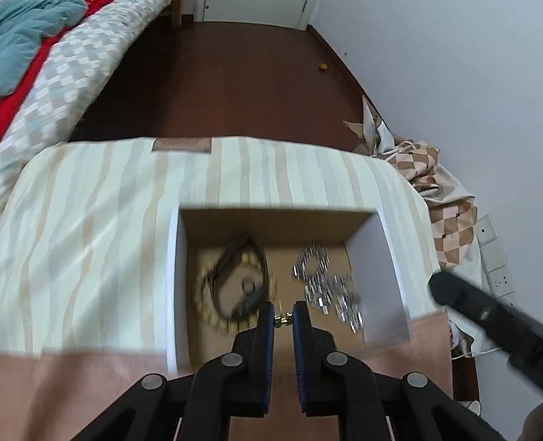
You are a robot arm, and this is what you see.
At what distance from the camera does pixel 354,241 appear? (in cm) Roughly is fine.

Maybe 26 cm.

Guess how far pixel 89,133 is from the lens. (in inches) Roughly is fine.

Estimated at 33 in.

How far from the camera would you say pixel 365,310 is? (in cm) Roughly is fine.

I'd estimate 24 cm.

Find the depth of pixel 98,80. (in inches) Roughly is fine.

16 in.

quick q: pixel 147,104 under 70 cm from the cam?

nope

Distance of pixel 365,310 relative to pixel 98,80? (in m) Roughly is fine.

The distance is about 0.63 m.

